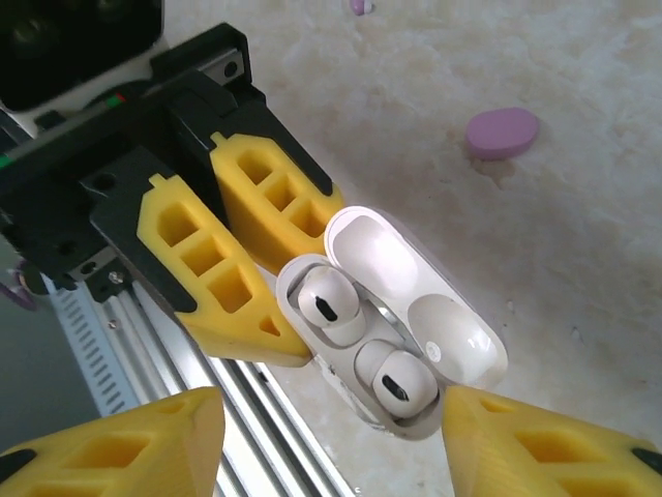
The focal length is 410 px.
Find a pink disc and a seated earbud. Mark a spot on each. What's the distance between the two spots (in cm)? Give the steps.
Pink disc: at (502, 134), depth ≈ 35.6 cm
Seated earbud: at (329, 304), depth ≈ 10.3 cm
Gap across the image ≈ 19.1 cm
Depth gap = 35.6 - 10.3 = 25.3 cm
Straight-line distance = sqrt(gap across the image^2 + depth gap^2) = sqrt(19.1^2 + 25.3^2) = 31.7 cm
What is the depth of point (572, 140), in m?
0.364
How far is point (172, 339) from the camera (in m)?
0.400
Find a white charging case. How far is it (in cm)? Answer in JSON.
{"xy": [415, 311], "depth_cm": 10.6}
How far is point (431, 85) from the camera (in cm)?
41.7
